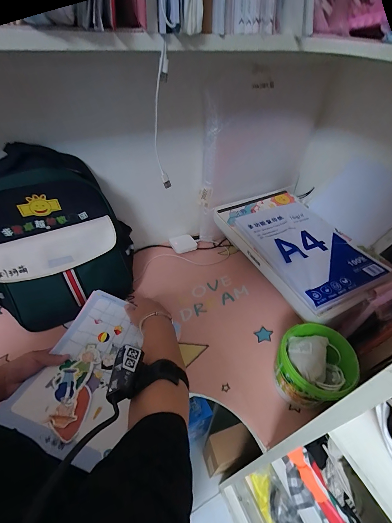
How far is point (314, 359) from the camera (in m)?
0.44
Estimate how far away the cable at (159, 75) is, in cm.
39.9
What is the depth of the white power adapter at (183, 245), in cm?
80.4
